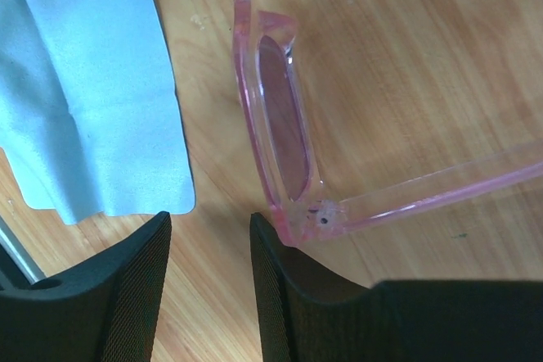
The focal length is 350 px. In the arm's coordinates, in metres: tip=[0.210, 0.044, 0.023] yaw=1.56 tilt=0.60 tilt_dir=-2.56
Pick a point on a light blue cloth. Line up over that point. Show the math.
Light blue cloth: at (70, 82)
Spot straight below the gripper: (218, 209)
Error right in the image ≈ -0.075 m
Error up in the image ≈ 0.052 m
Image right, in the arm's axes = (cos(yaw), sin(yaw)) = (cos(1.56), sin(1.56)) = (0.011, 1.000)
Image up, in the arm's axes = (-sin(yaw), cos(yaw)) = (-1.000, 0.011)
Move = error right × image right + error up × image up = -0.075 × (0.011, 1.000) + 0.052 × (-1.000, 0.011) = (-0.053, -0.074) m
Goal = tip + move = (0.210, 0.044) + (-0.053, -0.074) = (0.157, -0.030) m
Distance to move = √((-0.053)² + (-0.074)²) = 0.091 m
Lined up before the move (within 0.02 m)? 0.091 ≥ 0.02, so no
